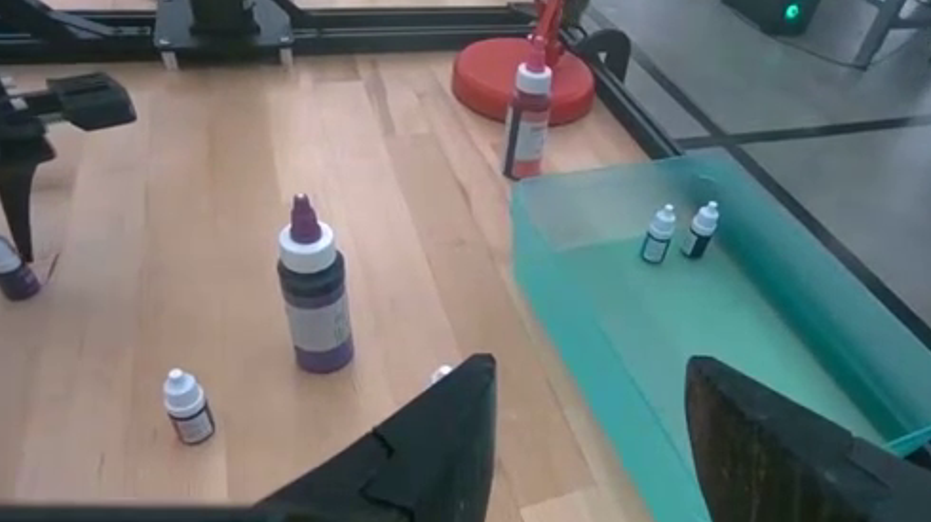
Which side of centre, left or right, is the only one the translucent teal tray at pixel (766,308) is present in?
Right.
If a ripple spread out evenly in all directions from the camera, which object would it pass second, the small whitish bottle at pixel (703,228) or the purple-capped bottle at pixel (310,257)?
The small whitish bottle.
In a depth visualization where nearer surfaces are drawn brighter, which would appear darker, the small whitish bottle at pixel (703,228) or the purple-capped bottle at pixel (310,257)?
The small whitish bottle.
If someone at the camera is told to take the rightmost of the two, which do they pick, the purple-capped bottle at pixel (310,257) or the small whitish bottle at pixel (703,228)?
The small whitish bottle.
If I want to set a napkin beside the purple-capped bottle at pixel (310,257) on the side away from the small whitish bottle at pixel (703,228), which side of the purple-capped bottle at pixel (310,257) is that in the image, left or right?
Left.
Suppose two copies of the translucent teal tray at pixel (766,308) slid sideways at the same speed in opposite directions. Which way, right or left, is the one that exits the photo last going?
Left.
